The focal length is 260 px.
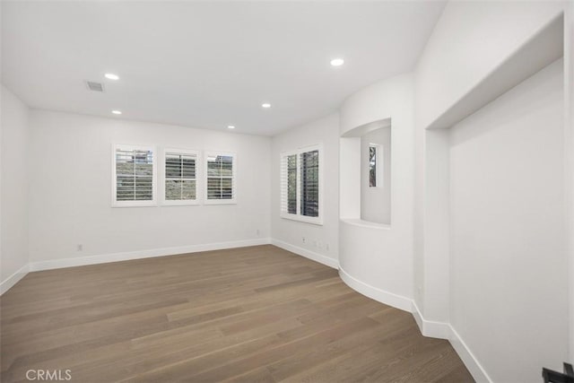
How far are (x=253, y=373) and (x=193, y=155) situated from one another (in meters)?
4.80

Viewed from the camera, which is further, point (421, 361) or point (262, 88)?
point (262, 88)

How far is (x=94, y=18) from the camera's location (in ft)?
6.83

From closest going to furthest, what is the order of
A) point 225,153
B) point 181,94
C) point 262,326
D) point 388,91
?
point 262,326, point 388,91, point 181,94, point 225,153

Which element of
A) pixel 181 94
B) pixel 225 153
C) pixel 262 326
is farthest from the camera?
pixel 225 153

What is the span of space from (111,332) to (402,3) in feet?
12.4

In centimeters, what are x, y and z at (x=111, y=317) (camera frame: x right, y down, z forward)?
(-189, 136, 282)

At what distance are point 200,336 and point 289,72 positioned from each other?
291cm

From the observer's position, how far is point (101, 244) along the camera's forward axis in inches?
195

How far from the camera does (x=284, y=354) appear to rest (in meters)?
2.19

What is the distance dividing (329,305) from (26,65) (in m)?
4.34

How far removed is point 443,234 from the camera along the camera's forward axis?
2461 millimetres

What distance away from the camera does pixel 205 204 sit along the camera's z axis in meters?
5.98

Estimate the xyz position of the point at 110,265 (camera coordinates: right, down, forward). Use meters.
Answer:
(-3.23, 1.35, 4.82)

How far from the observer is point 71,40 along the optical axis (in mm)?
2389

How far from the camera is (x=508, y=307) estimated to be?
1570 mm

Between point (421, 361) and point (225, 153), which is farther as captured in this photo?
point (225, 153)

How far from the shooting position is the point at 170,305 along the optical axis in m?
3.14

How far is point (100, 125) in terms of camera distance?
4.93 m

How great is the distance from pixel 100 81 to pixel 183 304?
9.65 ft

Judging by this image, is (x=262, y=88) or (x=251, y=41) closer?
(x=251, y=41)

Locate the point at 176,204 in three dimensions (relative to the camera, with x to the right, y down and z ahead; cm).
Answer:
(-237, 27, 562)

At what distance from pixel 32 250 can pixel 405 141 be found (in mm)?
6038
